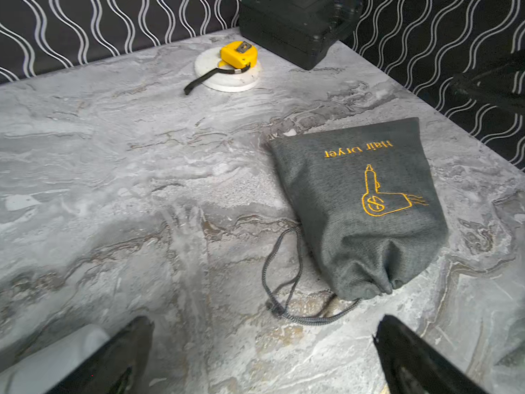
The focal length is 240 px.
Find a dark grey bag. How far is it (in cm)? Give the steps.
Position in the image: (355, 175)
Endpoints: (301, 224), (434, 188)
Apparent size = √((434 - 301)² + (224 - 188)²) = 138 px
Real size ≈ 16.3 cm
Distance = focal length × real size / apparent size = 240 × 16.3 / 138 = 28.3 cm
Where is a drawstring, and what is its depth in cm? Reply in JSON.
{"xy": [280, 311], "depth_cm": 24.4}
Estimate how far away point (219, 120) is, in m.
0.377
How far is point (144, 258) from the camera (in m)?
0.256
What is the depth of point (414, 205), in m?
0.258
